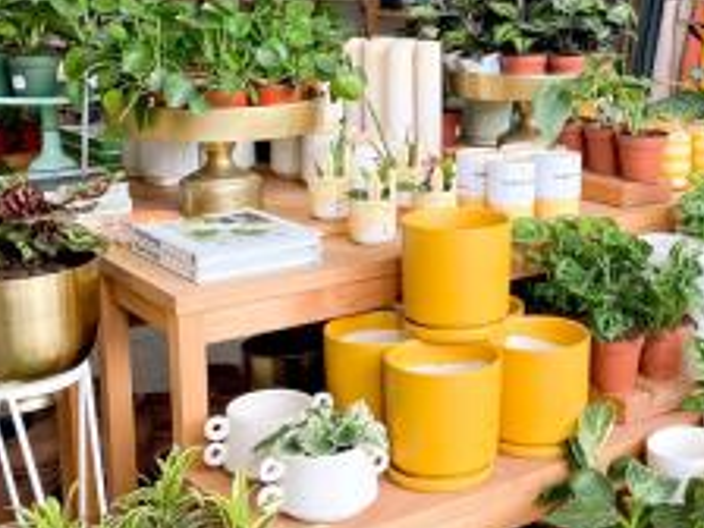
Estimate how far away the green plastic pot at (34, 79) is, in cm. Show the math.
Opposite edges: (8, 76), (59, 76)
True size: about 12.0 cm
Size in the image = 59 - 8 = 51 px
Focal length: about 1210 px
Depth = focal length * true size / size in the image = 1210 * 12.0 / 51 = 284.7 cm
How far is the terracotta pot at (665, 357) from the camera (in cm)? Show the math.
Opposite edges: (665, 330), (665, 383)
True size: about 8.6 cm
Size in the image = 383 - 330 = 53 px
Depth = focal length * true size / size in the image = 1210 * 8.6 / 53 = 196.3 cm
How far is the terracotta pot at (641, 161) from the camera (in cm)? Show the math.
Opposite edges: (644, 131), (644, 184)
True size: about 9.9 cm
Size in the image = 184 - 131 = 53 px
Depth = focal length * true size / size in the image = 1210 * 9.9 / 53 = 226.0 cm
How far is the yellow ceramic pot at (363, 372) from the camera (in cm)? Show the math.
Opposite edges: (379, 310), (380, 419)
True size: about 15.6 cm
Size in the image = sqrt((380 - 379)^2 + (419 - 310)^2) = 109 px
Depth = focal length * true size / size in the image = 1210 * 15.6 / 109 = 173.2 cm
